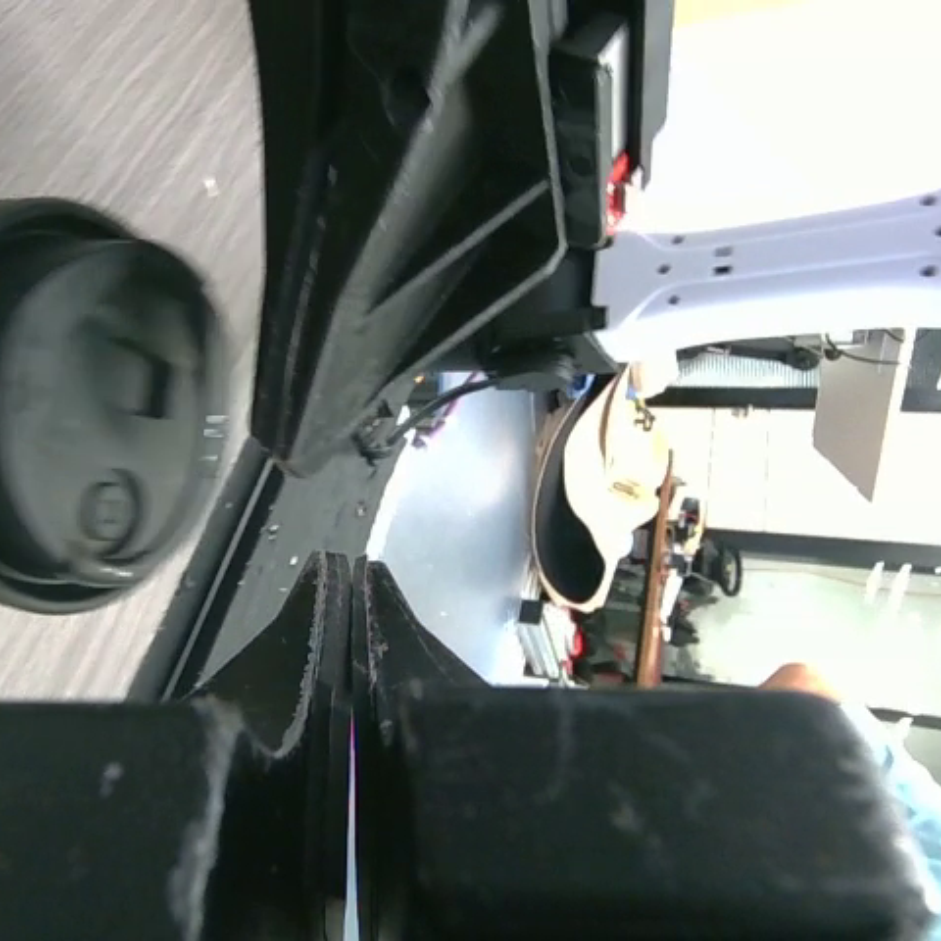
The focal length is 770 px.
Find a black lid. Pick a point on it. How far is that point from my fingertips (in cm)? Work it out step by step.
Where the fingertips would meet: pixel (347, 569), depth ≈ 14.9 cm
Black lid: pixel (51, 387), depth ≈ 13.8 cm
Forward = object depth - fingertip depth = 13.8 - 14.9 = -1.1 cm
Right of the fingertips ≈ -5.3 cm
Down from the fingertips ≈ -3.4 cm
Total distance = √(forward² + right² + down²) = √((-1.1)² + (-5.3)² + (-3.4)²) = 6.4 cm
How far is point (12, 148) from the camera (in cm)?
25.1
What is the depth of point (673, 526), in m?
2.974
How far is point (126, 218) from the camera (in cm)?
30.0
